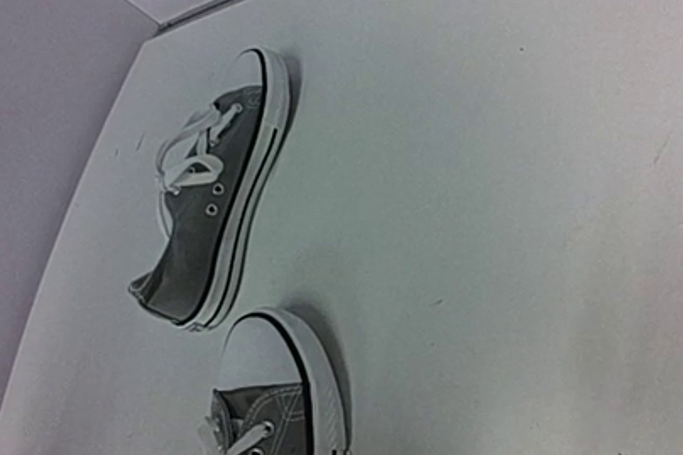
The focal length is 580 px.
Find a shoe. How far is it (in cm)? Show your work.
Pixel: (212, 186)
Opposite edges: (156, 168), (258, 199)
Apparent span = √((258 − 156)² + (199 − 168)²) = 107 px
Physical span ≈ 8.6 cm
Depth = focal length × physical span ÷ apparent span = 580 × 8.6 ÷ 107 = 46.6 cm
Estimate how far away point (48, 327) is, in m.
0.645
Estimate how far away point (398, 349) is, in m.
0.334
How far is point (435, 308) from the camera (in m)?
0.329
